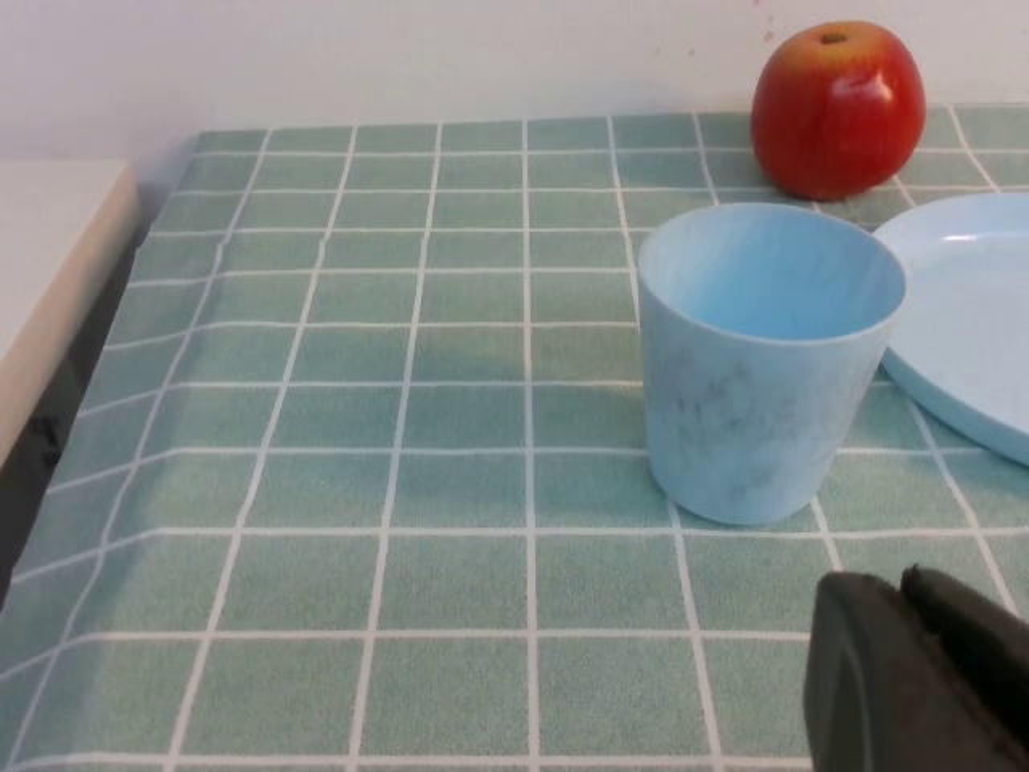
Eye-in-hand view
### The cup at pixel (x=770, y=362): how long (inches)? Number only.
4.2

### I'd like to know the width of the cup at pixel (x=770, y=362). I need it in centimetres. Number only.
7.0

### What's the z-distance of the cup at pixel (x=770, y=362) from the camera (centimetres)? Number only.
27.6

